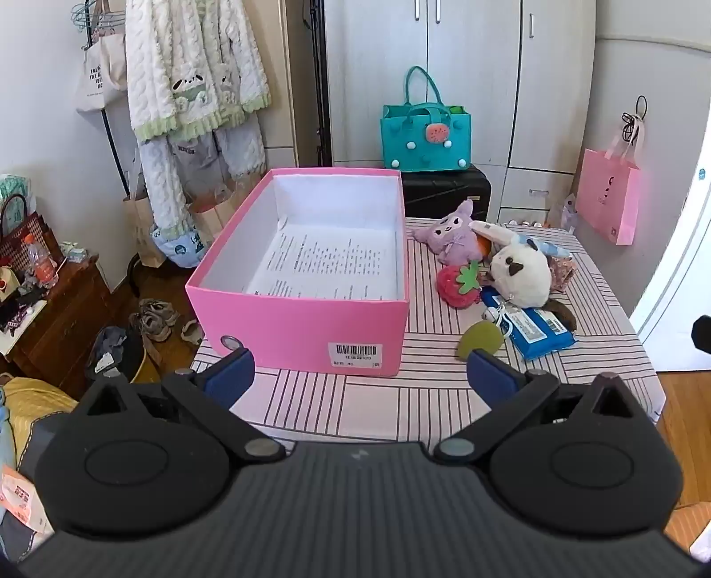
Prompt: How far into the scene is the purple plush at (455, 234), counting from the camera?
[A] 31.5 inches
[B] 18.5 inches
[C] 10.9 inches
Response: [B] 18.5 inches

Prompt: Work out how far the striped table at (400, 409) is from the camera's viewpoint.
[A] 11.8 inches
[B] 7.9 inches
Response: [A] 11.8 inches

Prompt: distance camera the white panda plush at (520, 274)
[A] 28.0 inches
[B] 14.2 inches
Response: [B] 14.2 inches

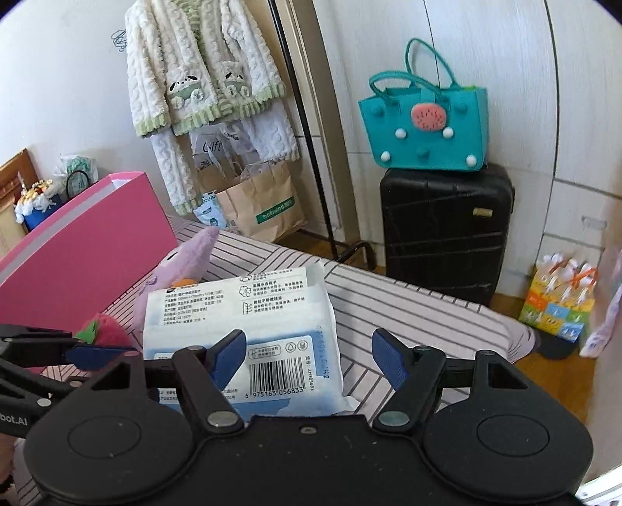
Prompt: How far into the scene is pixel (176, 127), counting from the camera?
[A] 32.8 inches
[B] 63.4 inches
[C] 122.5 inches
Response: [A] 32.8 inches

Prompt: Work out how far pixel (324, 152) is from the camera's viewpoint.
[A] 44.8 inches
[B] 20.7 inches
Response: [A] 44.8 inches

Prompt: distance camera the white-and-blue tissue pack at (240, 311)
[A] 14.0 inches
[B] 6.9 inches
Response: [B] 6.9 inches

